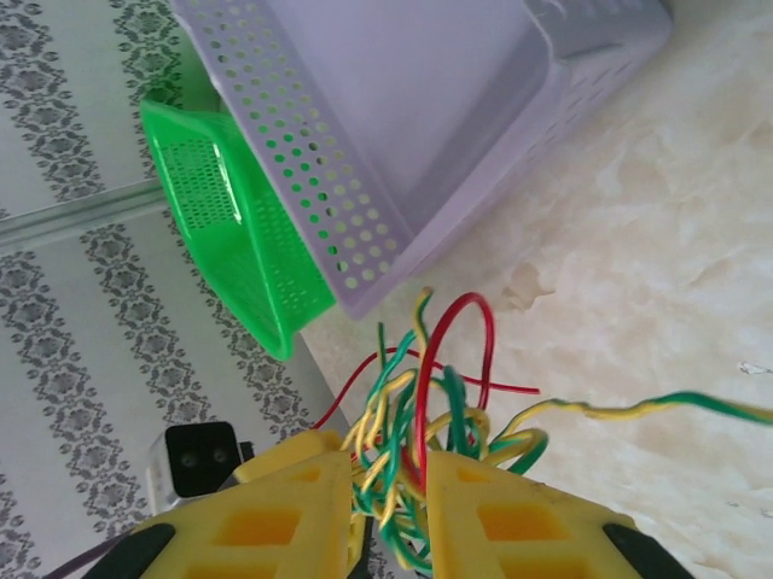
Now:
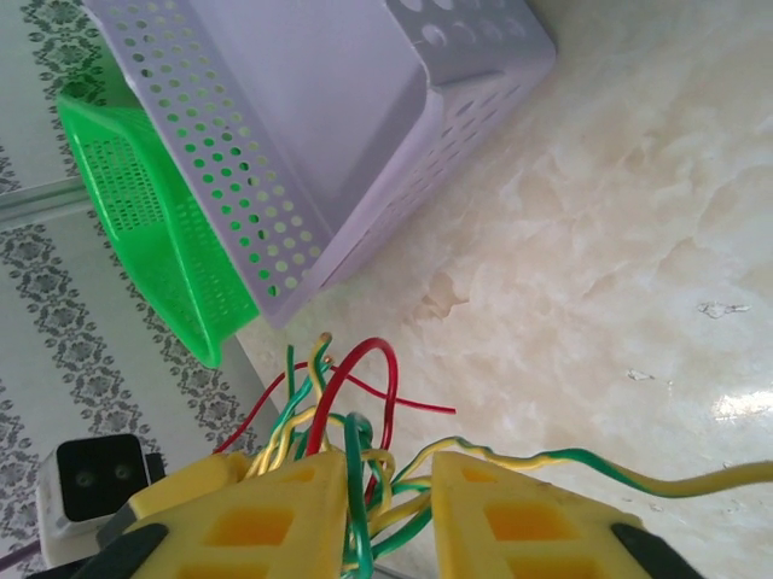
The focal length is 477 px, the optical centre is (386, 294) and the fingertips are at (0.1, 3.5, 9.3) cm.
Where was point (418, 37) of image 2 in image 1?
[540, 10]
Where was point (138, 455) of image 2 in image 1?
[233, 441]
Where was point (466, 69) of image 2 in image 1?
[587, 42]
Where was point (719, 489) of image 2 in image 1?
out of view
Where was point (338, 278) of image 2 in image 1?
[422, 267]
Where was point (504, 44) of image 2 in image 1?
[621, 16]
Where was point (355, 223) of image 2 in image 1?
[456, 206]
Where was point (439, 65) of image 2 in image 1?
[561, 38]
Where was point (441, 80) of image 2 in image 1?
[565, 52]
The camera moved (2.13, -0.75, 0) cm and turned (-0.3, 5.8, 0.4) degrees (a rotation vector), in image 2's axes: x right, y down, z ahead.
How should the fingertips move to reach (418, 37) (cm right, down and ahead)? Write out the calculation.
Same point in image 1: (540, 10)
Lens distortion: small
Without the rotation = (540, 10) rotated by (0.3, -5.8, -0.4) degrees = (487, 13)
Parallax in x = 487 - 418 = 69 px
Pixels from centre = 487 - 386 = 101 px
Depth = (focal length × move right - pixels from centre × move ahead) / parallax = (477 × 2.13 - 101 × 0) / 69 = (1016.01 - 0) / 69 = 1016.01 / 69 = 14.7 cm
Right of the camera = (x - centre x) × depth / focal length = (418 - 386) × 14.7 / 477 = 1.0 cm
Down from the camera = (y - centre y) × depth / focal length = (37 - 294) × 14.7 / 477 = -7.9 cm
Offset = (right, down, depth) - fingertips = (1.0, -7.9, 14.7) - (0.1, 3.5, 9.3) = (0.9, -11.4, 5.4) cm
Between the fingers? no
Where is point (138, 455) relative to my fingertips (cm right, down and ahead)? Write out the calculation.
Same point in image 1: (233, 441)
Lens distortion: small
Without the rotation = (233, 441) rotated by (0.3, -5.8, -0.4) degrees = (179, 445)
Parallax in x = 179 - 138 = 41 px
Pixels from centre = 179 - 386 = -207 px
Depth = (focal length × move right - pixels from centre × move ahead) / parallax = (477 × 2.13 - (-207) × 0) / 41 = (1016.01 - 0) / 41 = 1016.01 / 41 = 24.8 cm
Right of the camera ≈ -13.0 cm
Down from the camera ≈ 8.5 cm
Offset = (right, down, depth) - fingertips = (-13.0, 8.5, 24.8) - (0.1, 3.5, 9.3) = (-13.1, 5.0, 15.5) cm
Between the fingers? no
